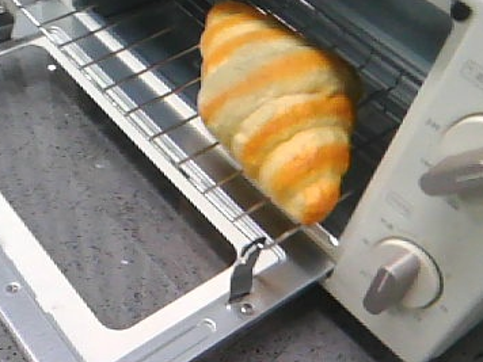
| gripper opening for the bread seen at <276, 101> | 9.2 cm. |
